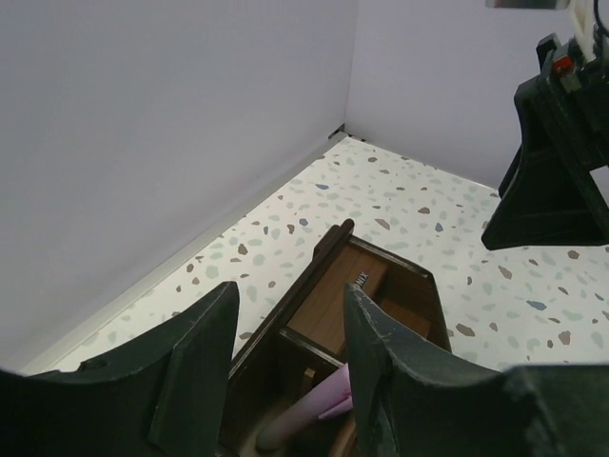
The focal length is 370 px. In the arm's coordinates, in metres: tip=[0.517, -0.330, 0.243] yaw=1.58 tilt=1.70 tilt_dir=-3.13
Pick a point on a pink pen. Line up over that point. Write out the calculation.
Pink pen: pixel (319, 407)
Spot straight below the gripper: (293, 417)
Gap right in the picture ≈ 0.015 m
Gap up in the picture ≈ -0.001 m
Picture right, in the arm's axes = (cos(yaw), sin(yaw)) = (cos(1.58), sin(1.58)) = (-0.009, 1.000)
Picture up, in the arm's axes = (-sin(yaw), cos(yaw)) = (-1.000, -0.009)
Move = gap right × picture right + gap up × picture up = 0.015 × (-0.009, 1.000) + (-0.001) × (-1.000, -0.009) = (0.001, 0.015) m
Goal = tip + move = (0.517, -0.330) + (0.001, 0.015) = (0.518, -0.315) m
Distance to move = √(0.001² + 0.015²) = 0.015 m
Lined up before the move (within 0.02 m)? 0.015 < 0.02, so yes
